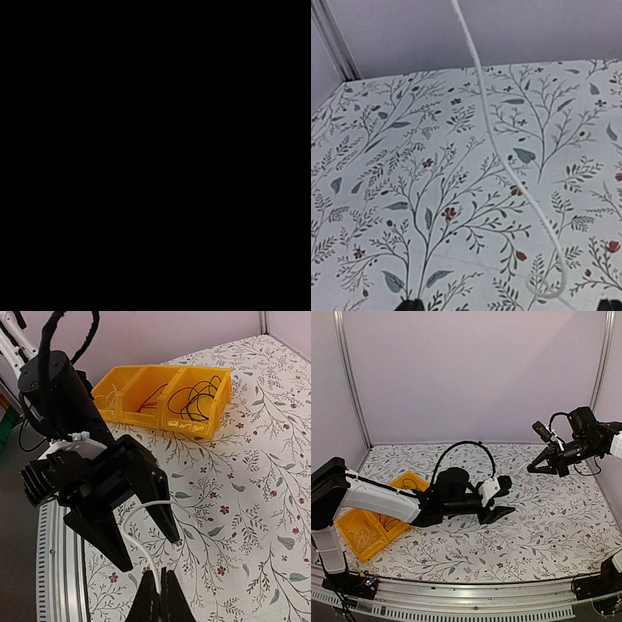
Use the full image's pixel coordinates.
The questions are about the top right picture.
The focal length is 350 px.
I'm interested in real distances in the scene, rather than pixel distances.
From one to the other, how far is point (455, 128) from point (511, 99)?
0.089m

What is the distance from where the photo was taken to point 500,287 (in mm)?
275

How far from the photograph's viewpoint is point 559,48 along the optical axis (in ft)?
1.820

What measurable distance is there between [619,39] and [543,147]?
272 millimetres

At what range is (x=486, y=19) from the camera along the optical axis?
0.565 metres

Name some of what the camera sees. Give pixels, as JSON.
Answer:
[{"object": "thin white cable", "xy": [493, 146]}]

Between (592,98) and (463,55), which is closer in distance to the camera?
(592,98)

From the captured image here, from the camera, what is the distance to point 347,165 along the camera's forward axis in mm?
473

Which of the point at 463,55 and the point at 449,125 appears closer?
the point at 449,125

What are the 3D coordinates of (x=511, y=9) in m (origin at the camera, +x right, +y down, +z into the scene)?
(0.071, -0.241, 0.538)

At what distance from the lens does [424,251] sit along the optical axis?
32.7cm

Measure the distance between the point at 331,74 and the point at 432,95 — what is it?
1.027ft

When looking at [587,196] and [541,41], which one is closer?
[587,196]

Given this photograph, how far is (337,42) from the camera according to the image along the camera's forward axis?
0.699 meters

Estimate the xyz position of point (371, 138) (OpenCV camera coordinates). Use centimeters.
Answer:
(-14.1, -2.3, 50.4)

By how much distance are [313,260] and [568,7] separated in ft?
1.665

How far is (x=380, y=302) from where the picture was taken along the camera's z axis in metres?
0.297

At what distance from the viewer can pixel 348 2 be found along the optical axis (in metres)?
0.634
